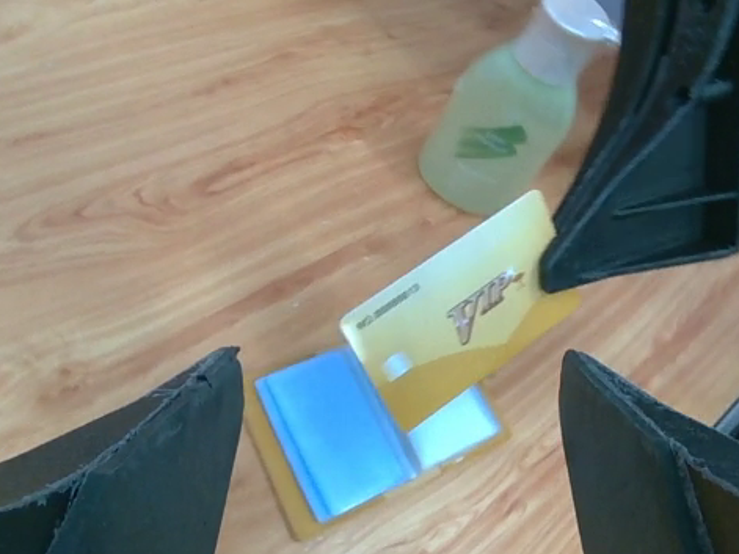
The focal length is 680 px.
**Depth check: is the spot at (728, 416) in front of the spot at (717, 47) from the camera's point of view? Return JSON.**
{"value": false}

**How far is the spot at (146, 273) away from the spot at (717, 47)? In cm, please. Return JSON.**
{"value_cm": 34.7}

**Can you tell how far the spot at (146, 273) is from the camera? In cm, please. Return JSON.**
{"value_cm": 44.1}

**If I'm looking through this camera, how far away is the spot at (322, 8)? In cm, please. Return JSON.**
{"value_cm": 62.5}

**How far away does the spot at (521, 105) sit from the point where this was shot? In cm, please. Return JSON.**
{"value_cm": 45.1}

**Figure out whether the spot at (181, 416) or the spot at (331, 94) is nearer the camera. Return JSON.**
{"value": "spot at (181, 416)"}

